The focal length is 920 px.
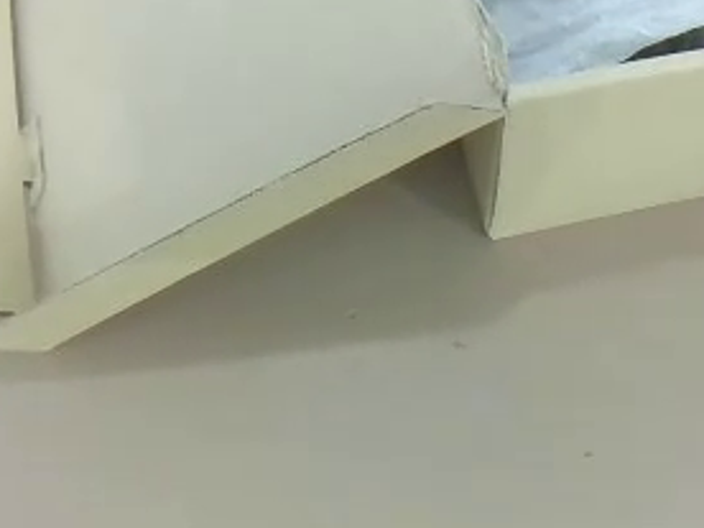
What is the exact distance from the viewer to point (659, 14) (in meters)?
0.237

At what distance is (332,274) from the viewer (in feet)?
1.140

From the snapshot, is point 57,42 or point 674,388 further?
point 57,42

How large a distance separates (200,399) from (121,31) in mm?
140

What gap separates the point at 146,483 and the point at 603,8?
228mm

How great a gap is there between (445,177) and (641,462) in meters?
0.129

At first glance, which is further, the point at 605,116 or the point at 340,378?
the point at 340,378

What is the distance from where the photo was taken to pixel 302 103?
0.261m

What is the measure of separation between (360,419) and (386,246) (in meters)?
0.066

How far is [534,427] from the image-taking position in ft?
1.065

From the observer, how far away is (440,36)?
9.32 inches

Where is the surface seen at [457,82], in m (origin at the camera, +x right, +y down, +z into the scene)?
(0.027, -0.046, 0.232)

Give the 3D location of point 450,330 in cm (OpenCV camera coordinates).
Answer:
(3.6, 2.4, 33.7)

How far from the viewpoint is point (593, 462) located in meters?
0.319

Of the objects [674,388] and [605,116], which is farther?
[674,388]

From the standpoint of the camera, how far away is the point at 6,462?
341 mm

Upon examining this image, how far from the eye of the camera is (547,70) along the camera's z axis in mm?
248

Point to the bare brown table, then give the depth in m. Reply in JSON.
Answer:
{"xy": [513, 496], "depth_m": 0.318}
